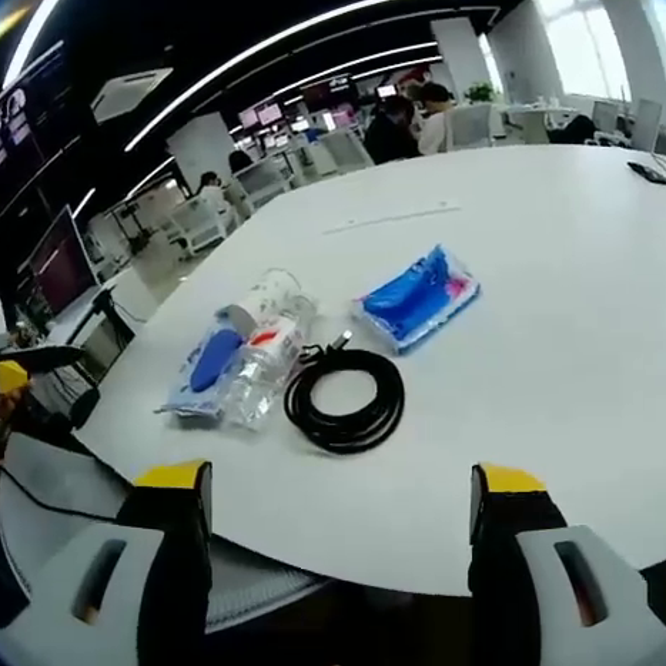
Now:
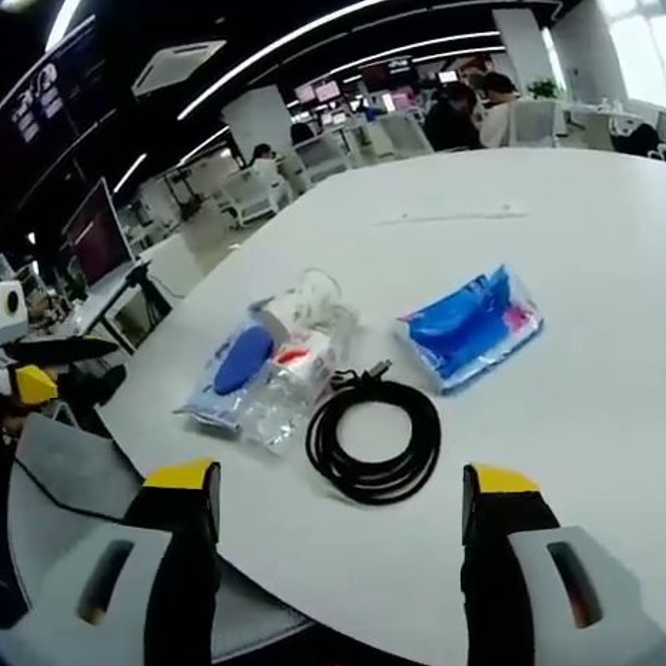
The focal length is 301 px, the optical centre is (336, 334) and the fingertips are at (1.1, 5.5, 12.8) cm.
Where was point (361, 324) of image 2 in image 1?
[320, 313]
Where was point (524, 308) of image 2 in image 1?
[461, 279]
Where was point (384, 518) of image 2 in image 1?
[363, 466]
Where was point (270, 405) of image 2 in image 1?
[247, 387]
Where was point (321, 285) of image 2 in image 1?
[283, 282]
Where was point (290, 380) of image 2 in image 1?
[263, 359]
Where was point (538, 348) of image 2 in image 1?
[478, 310]
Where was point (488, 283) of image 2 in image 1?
[427, 261]
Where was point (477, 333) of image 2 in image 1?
[422, 303]
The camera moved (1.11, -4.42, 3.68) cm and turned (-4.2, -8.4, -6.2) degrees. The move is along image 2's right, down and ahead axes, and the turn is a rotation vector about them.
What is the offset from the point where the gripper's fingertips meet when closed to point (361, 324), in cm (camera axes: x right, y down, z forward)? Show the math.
Same point in image 1: (320, 313)
Lens distortion: small
Without the rotation = (320, 313) rotated by (4.2, 8.4, 6.2) degrees = (368, 291)
Shift in y = 291 - 324 = -33 px
Pixels from centre = 291 - 334 = -43 px
Depth = (focal length * move down - pixels from centre * move ahead) / shift = (301 * (-4.42) - (-43) * 3.68) / (-33) = (-1330.42 - (-158.24)) / (-33) = -1172.18 / (-33) = 35.5 cm
Right of the camera = (x - centre x) * depth / focal length = (361 - 336) * 35.5 / 301 = 2.9 cm
Down from the camera = (y - centre y) * depth / focal length = (324 - 334) * 35.5 / 301 = -1.2 cm
Offset = (right, down, depth) - fingertips = (2.9, -1.2, 35.5) - (1.1, 5.5, 12.8) = (1.8, -6.7, 22.7) cm
Between the fingers? no
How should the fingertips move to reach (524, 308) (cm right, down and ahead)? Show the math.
Same point in image 1: (461, 279)
Lens distortion: large, but it mostly cancels out here
Without the rotation = (461, 279) rotated by (4.2, 8.4, 6.2) degrees = (526, 268)
Shift in y = 268 - 308 = -40 px
Pixels from centre = 268 - 334 = -66 px
Depth = (focal length * move down - pixels from centre * move ahead) / shift = (301 * (-4.42) - (-66) * 3.68) / (-40) = (-1330.42 - (-242.88)) / (-40) = -1087.54 / (-40) = 27.2 cm
Right of the camera ≈ 19.7 cm
Down from the camera ≈ -2.8 cm
Offset = (right, down, depth) - fingertips = (19.7, -2.8, 27.2) - (1.1, 5.5, 12.8) = (18.6, -8.3, 14.4) cm
Between the fingers? no
